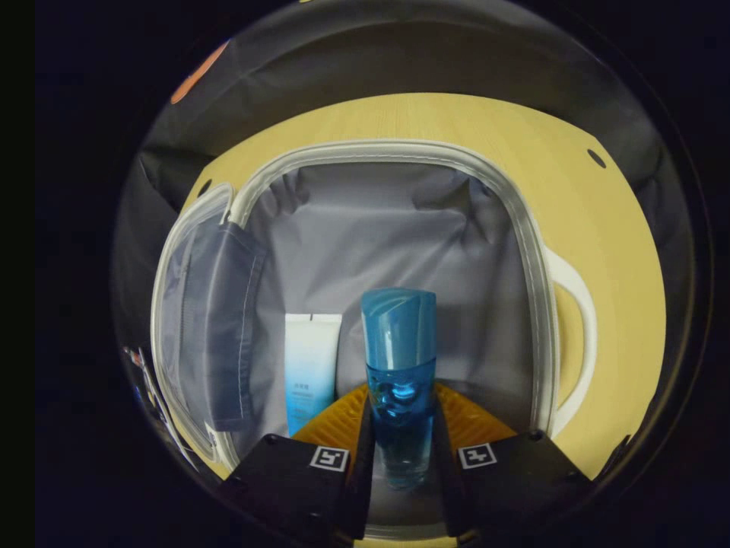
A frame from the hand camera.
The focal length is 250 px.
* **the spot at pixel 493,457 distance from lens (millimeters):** 53
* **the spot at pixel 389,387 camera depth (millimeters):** 98
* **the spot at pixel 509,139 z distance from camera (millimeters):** 277
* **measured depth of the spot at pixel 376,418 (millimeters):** 103
